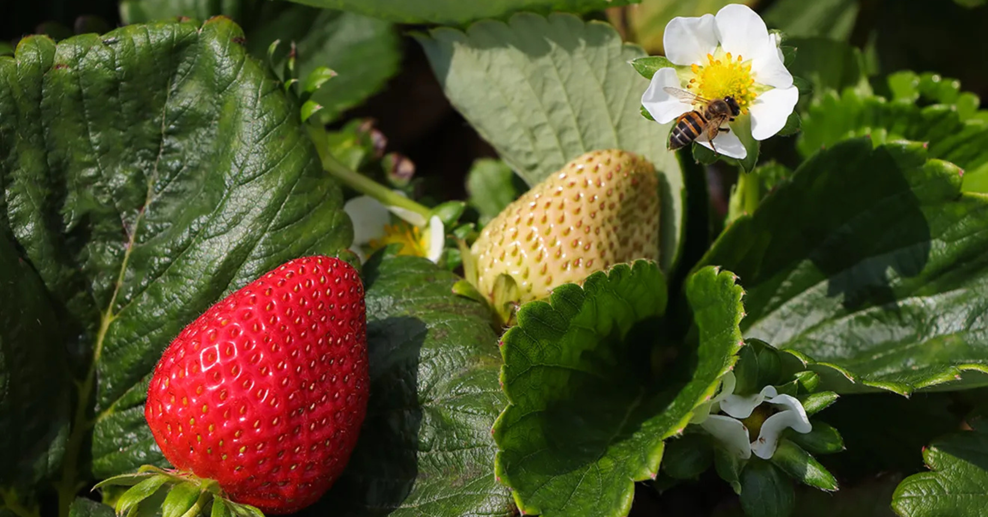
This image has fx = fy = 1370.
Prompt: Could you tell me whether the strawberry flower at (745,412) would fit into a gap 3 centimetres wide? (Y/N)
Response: Y

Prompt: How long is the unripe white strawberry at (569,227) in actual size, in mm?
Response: 38

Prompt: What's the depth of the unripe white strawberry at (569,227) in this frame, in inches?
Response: 9.6

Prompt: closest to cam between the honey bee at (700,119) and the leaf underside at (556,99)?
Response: honey bee

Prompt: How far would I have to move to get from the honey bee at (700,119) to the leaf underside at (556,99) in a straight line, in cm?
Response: 5.0

